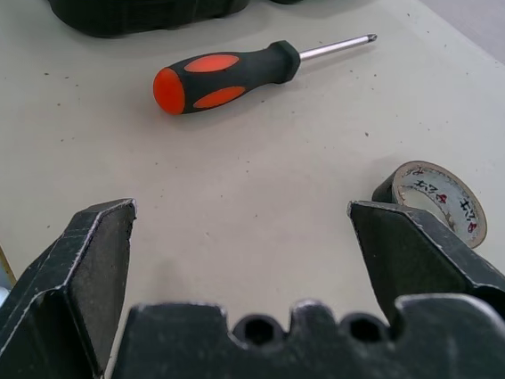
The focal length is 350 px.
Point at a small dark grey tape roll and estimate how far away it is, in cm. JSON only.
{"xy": [432, 194], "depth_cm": 18.9}
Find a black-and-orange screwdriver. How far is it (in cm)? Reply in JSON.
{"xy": [233, 70], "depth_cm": 18.2}
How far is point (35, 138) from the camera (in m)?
0.156
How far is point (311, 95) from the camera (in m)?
0.223
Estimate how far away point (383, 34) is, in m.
0.288
